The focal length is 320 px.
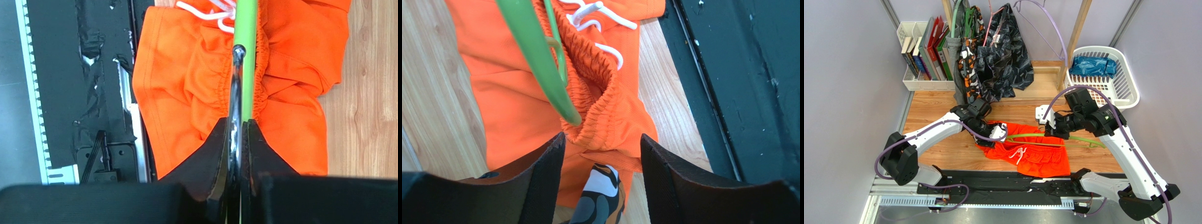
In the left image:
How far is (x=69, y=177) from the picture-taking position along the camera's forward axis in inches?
16.50

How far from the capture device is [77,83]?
397 millimetres

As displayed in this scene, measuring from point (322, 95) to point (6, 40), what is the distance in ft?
1.282

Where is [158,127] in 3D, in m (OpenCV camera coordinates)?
(-0.049, 0.019, 0.405)

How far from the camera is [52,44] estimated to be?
1.277 feet

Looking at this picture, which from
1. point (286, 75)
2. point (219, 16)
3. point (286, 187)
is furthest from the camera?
point (286, 75)

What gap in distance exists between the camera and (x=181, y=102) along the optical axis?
39.1 centimetres

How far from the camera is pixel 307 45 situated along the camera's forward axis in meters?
0.342

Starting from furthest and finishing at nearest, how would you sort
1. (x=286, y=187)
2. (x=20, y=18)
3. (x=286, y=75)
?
(x=20, y=18) > (x=286, y=75) > (x=286, y=187)

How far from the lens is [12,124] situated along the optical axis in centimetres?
40.9

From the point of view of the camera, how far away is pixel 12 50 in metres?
0.393

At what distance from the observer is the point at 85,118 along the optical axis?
404 millimetres

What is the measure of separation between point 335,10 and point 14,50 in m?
0.386

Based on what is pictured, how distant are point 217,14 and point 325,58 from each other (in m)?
0.132

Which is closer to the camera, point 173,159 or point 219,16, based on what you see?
point 219,16

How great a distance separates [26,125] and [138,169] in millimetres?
144

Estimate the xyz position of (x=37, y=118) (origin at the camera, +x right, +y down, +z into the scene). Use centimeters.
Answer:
(-19.4, 0.7, 40.7)

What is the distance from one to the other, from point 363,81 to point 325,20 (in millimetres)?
107

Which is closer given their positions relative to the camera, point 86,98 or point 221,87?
point 221,87

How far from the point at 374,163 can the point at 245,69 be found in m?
0.347

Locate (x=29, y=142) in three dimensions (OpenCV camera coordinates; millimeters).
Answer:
(-206, 36, 412)

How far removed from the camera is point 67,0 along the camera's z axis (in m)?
0.379

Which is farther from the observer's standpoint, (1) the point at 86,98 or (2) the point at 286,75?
(1) the point at 86,98
